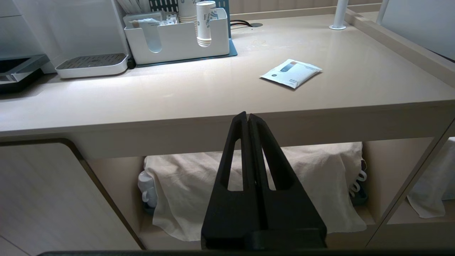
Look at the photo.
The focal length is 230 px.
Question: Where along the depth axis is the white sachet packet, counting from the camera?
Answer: 55.2 centimetres

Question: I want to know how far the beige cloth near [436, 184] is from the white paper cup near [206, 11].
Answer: 89.8 centimetres

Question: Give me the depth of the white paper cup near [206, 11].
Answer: 61.4 centimetres

